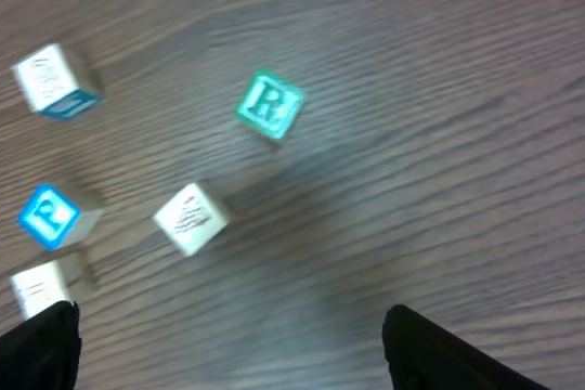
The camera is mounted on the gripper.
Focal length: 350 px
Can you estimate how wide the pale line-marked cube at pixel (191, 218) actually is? About 3.4 centimetres.
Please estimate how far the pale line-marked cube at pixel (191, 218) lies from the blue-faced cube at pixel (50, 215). About 8.4 centimetres.
